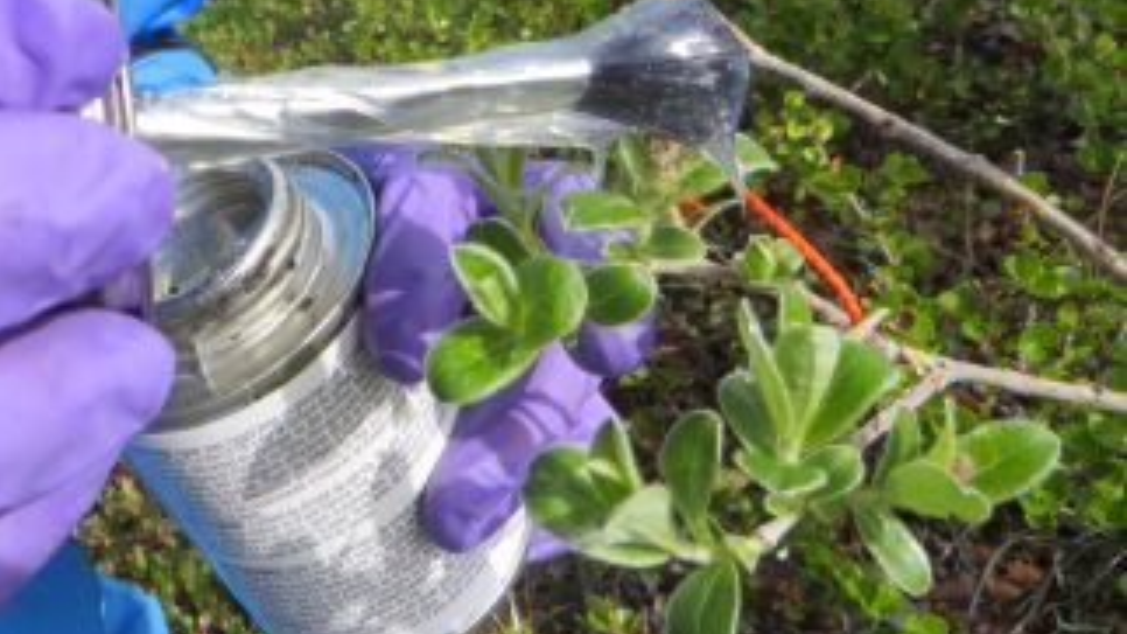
Prompt: Not the pixel distance, the real one: how far is the purple latex glove seen at 442,302 from the metal can seen at 302,429? Answer in a sentence.
Response: The 3D distance between the purple latex glove seen at 442,302 and the metal can seen at 302,429 comes to 53mm.

Prompt: Estimate the distance from the camera to the point at 414,425. Answer in a sentence.
Response: The camera's distance to the point at 414,425 comes out to 528mm.

Prompt: For this image, determine the depth of the metal can seen at 302,429. Answer in a sentence.
Response: The image puts the metal can seen at 302,429 at a depth of 501mm.

Prompt: Give me the range from the camera to the purple latex glove seen at 442,302. Answer in a sentence.
Response: The purple latex glove seen at 442,302 has a depth from the camera of 535mm.

Prompt: Estimate the real-world distance between the point at 239,324 and the point at 379,324. Answer in a sentence.
Response: A straight line from the point at 239,324 to the point at 379,324 would be 55mm long.

